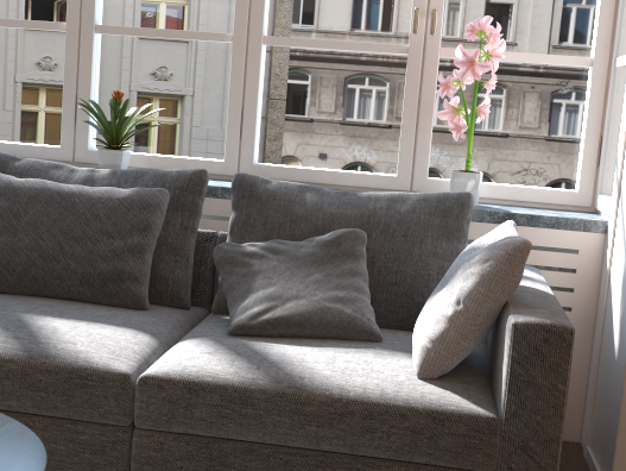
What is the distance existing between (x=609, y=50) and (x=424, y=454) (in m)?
1.98

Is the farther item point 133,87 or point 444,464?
point 133,87

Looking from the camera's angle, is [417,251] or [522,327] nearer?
[522,327]

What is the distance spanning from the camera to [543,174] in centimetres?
5568

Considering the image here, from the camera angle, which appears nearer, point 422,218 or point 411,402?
point 411,402

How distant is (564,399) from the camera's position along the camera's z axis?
2.63m

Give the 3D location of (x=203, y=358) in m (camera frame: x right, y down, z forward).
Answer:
(-0.30, 0.34, 2.88)

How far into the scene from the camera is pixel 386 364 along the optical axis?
2.94m

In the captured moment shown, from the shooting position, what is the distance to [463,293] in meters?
2.84

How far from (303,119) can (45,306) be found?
56.5 m

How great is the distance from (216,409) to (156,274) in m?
0.91

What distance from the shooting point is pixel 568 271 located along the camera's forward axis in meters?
3.86

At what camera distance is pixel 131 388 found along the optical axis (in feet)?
9.06

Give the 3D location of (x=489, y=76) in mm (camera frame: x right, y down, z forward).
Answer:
(9389, -8432, 56451)

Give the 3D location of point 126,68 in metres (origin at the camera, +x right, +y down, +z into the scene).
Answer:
(-10.75, -9.61, 60.17)

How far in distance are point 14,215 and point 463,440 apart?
67.3 inches

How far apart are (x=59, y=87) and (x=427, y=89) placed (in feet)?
194

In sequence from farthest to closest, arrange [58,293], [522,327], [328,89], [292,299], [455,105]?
[328,89] > [455,105] > [58,293] > [292,299] > [522,327]

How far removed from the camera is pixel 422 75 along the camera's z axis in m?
4.08

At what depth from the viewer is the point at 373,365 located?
292 cm

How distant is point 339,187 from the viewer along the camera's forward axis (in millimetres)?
4166

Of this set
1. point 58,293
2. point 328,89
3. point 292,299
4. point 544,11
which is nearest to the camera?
point 292,299

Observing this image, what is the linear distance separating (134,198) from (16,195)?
1.34 ft
